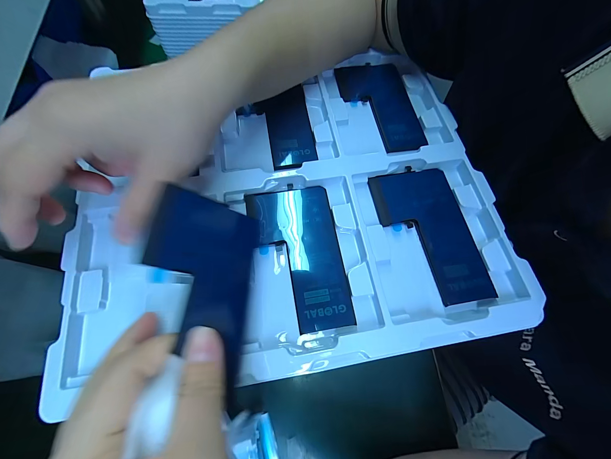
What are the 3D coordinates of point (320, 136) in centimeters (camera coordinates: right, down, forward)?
(1.4, -8.4, 23.4)

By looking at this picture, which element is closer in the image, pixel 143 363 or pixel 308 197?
pixel 143 363

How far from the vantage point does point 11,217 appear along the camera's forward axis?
13.5cm

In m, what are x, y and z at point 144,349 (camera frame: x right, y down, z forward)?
(-0.074, 0.055, 0.119)

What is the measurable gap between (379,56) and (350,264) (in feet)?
0.723

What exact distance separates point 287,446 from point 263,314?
7.32 inches

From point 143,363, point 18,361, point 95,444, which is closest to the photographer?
point 95,444

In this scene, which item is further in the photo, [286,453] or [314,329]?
[286,453]

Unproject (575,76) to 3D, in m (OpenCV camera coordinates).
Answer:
(0.145, -0.082, 0.139)

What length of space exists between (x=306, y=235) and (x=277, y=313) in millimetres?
60

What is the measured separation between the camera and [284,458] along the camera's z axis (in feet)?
0.853

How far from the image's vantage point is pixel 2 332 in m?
0.256

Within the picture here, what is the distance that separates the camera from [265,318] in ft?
0.578

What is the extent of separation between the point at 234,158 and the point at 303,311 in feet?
0.461

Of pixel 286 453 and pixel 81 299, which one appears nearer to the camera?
pixel 81 299

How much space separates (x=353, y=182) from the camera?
21.4cm

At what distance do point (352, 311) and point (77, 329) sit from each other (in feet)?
0.600

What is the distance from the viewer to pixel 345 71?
26.9cm

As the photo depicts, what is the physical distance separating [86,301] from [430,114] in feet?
1.041

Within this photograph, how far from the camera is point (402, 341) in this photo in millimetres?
166

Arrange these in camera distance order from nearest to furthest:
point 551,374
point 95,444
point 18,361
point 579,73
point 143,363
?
point 95,444, point 143,363, point 579,73, point 551,374, point 18,361

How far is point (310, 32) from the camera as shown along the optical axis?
0.225 metres

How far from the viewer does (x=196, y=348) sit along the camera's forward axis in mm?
123
